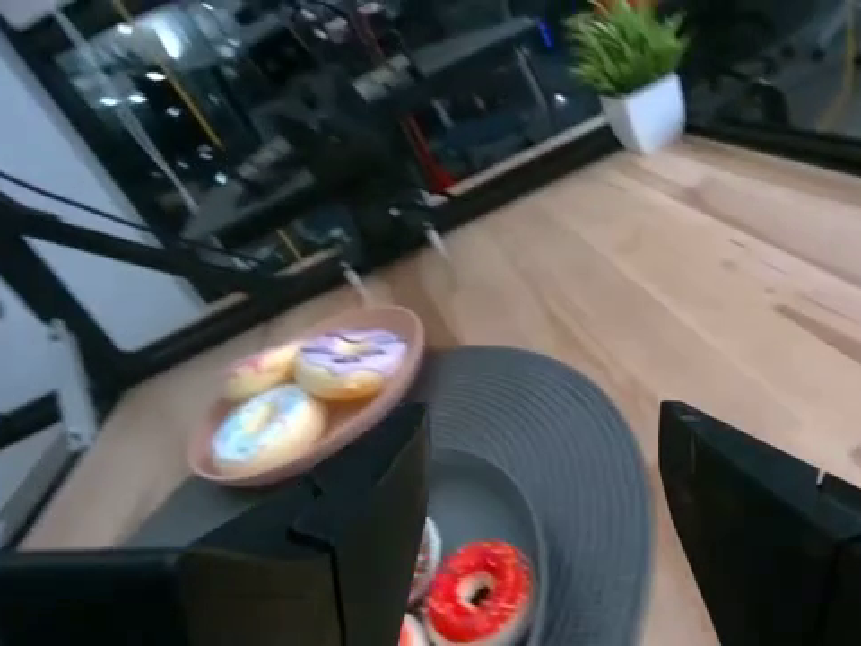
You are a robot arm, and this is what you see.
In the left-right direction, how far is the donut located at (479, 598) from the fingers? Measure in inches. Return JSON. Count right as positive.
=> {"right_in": -0.6}
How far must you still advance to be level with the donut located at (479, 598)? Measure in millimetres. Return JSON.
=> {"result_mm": 89}
